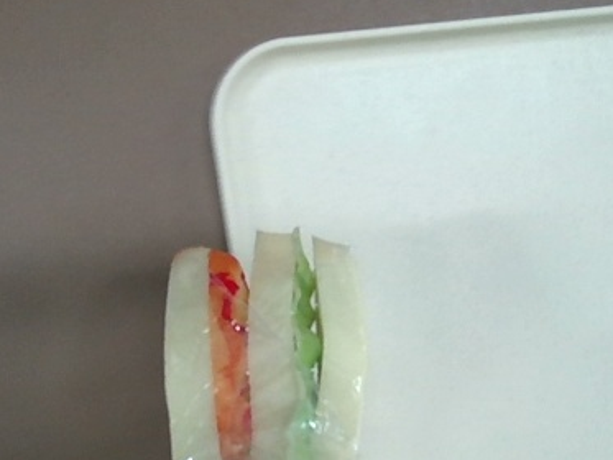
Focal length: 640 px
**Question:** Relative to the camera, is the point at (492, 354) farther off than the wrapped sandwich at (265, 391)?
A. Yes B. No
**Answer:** A

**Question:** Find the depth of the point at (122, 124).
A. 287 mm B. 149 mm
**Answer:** A

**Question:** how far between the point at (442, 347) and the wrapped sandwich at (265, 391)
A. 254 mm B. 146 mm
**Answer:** B

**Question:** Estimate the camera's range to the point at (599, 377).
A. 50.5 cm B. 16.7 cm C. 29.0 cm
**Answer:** C

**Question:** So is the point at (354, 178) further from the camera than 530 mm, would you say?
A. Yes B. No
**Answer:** B

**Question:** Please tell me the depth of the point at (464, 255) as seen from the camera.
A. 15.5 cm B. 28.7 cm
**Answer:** B

